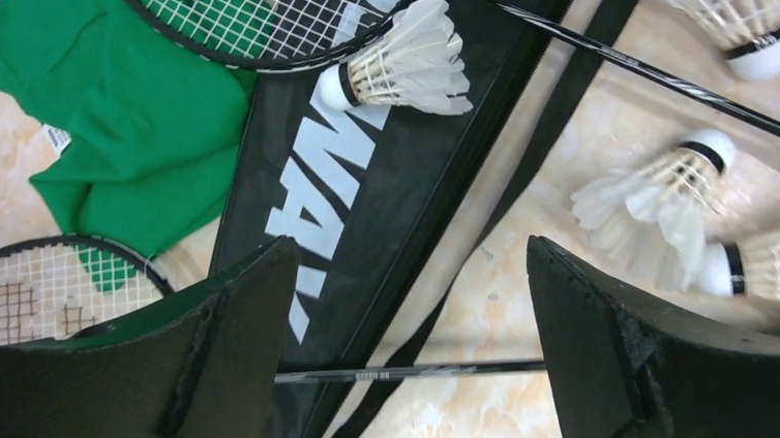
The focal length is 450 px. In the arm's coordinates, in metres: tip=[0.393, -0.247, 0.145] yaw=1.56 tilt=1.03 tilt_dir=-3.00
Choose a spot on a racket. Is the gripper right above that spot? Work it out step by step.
Racket: at (51, 285)
Going straight down, the gripper lands at: (458, 250)
Gap right in the image ≈ -0.275 m
Gap up in the image ≈ -0.026 m
Image right, in the arm's axes = (cos(yaw), sin(yaw)) = (cos(1.56), sin(1.56)) = (0.011, 1.000)
Image up, in the arm's axes = (-sin(yaw), cos(yaw)) = (-1.000, 0.011)
Move = gap right × image right + gap up × image up = -0.275 × (0.011, 1.000) + (-0.026) × (-1.000, 0.011) = (0.023, -0.275) m
New position = tip + move = (0.393, -0.247) + (0.023, -0.275) = (0.416, -0.522) m
Length of the move = √(0.023² + (-0.275)²) = 0.276 m
Lined up (within 0.02 m)? 0.276 ≥ 0.02, so no
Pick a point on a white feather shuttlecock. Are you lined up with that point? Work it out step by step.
White feather shuttlecock: at (405, 71)
Going straight down, the gripper lands at: (458, 250)
Gap right in the image ≈ -0.020 m
Gap up in the image ≈ 0.091 m
Image right, in the arm's axes = (cos(yaw), sin(yaw)) = (cos(1.56), sin(1.56)) = (0.011, 1.000)
Image up, in the arm's axes = (-sin(yaw), cos(yaw)) = (-1.000, 0.011)
Move = gap right × image right + gap up × image up = -0.020 × (0.011, 1.000) + 0.091 × (-1.000, 0.011) = (-0.091, -0.019) m
New position = tip + move = (0.393, -0.247) + (-0.091, -0.019) = (0.302, -0.266) m
Length of the move = √((-0.091)² + (-0.019)²) = 0.093 m
Lined up (within 0.02 m)? 0.093 ≥ 0.02, so no
